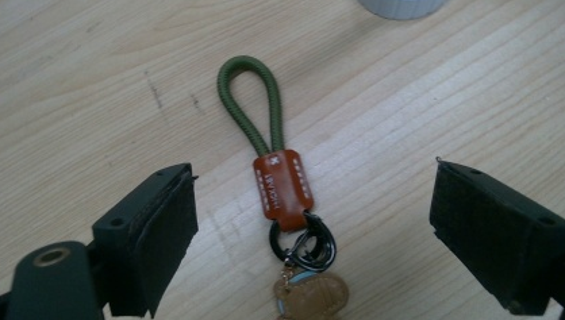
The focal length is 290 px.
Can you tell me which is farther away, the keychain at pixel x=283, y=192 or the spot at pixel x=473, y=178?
the keychain at pixel x=283, y=192
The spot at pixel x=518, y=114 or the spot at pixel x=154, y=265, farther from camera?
the spot at pixel x=518, y=114
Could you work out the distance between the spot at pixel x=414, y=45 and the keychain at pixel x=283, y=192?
about 11.3cm
